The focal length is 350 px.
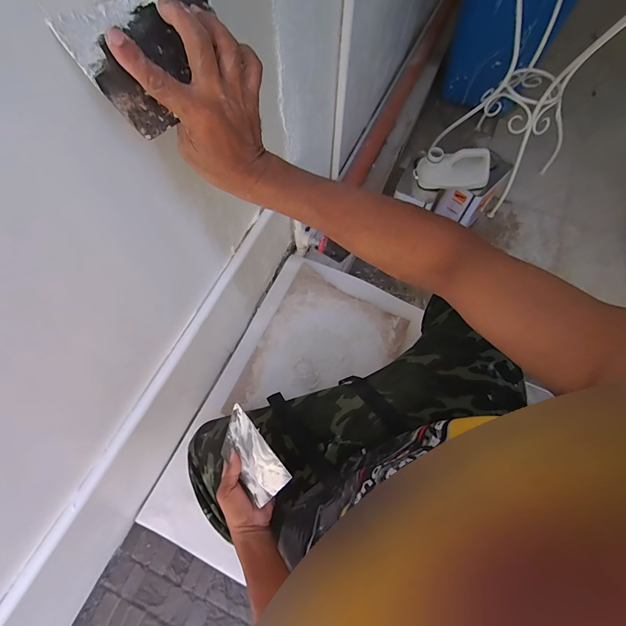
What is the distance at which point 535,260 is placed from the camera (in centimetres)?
110.2

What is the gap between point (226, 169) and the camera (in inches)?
13.58

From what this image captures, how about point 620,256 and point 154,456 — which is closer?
point 154,456

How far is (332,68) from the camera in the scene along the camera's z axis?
2.351ft

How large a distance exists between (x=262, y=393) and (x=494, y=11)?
1352mm

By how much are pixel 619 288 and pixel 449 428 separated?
1.136m

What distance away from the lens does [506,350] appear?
31.7cm

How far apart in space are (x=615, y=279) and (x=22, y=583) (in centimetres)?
159.9

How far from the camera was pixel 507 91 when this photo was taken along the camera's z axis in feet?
3.245

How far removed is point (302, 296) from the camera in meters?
0.919

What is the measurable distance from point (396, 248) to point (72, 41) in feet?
1.058

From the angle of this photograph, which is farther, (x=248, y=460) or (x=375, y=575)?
(x=248, y=460)

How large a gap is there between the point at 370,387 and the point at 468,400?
0.558 feet

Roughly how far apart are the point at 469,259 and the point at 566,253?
1053mm

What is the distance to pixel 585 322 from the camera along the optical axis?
0.874ft

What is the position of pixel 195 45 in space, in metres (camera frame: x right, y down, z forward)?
(-0.097, -0.221, 0.287)

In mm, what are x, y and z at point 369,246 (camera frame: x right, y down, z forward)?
(61, -73, 380)

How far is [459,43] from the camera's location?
122.3 cm

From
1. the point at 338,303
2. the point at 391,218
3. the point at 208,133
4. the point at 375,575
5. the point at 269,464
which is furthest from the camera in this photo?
the point at 338,303

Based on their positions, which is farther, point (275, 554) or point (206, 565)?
point (206, 565)

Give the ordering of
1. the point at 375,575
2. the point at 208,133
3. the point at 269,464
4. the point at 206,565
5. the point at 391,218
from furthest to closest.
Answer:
the point at 206,565
the point at 269,464
the point at 391,218
the point at 208,133
the point at 375,575

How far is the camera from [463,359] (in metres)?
0.609

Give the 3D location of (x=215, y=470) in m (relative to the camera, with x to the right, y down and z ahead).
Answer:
(-0.178, 0.290, 0.637)
